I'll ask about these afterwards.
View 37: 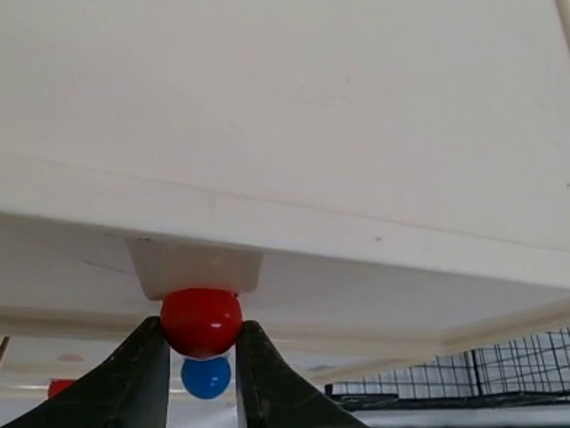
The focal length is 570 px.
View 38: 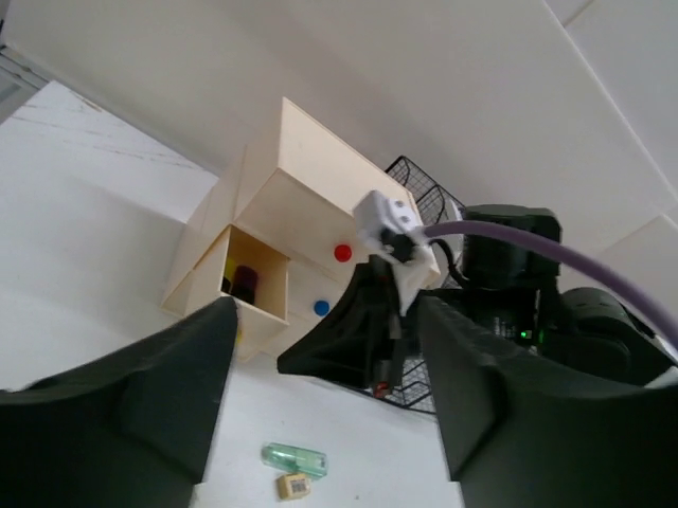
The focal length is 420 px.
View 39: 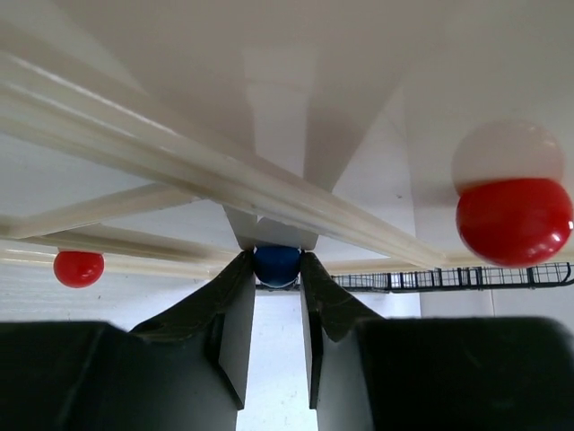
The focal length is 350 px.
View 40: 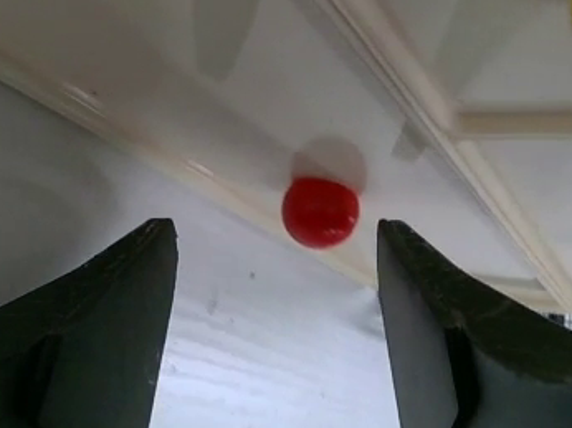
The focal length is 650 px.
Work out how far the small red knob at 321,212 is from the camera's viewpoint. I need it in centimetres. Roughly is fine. 15
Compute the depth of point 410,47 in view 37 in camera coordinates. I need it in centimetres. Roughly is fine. 14
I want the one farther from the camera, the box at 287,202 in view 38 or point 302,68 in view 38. point 302,68 in view 38
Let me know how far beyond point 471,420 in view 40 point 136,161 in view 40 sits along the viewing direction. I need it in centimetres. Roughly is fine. 9
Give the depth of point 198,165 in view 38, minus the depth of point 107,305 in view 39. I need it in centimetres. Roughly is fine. 52
